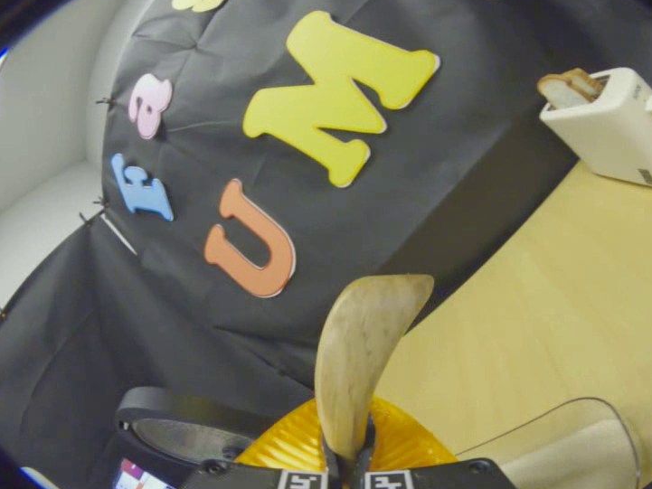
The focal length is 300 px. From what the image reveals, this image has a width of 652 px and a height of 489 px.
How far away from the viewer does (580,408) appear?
0.173m

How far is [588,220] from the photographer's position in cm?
33.4

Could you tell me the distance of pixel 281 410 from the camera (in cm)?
96.4

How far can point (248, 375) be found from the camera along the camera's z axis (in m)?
1.010

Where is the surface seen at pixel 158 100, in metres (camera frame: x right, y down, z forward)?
(-0.465, -0.474, 0.639)

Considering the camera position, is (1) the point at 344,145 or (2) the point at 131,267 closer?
(1) the point at 344,145

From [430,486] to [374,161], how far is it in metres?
0.570

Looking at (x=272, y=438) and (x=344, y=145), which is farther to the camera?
(x=344, y=145)

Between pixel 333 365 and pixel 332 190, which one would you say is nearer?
pixel 333 365

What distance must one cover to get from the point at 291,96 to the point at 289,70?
6.7 cm

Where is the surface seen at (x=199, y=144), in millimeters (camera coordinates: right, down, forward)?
(-320, -299, 672)

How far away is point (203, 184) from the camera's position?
737mm

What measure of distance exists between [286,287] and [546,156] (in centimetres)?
72.7

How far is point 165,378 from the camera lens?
0.879 metres

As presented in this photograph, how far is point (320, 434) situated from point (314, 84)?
1.969 ft

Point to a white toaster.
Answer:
[617,127]

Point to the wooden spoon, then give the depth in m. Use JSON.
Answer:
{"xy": [360, 352], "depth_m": 0.084}

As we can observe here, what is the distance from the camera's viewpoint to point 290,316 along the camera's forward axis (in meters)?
0.866

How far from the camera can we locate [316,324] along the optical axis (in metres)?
0.842
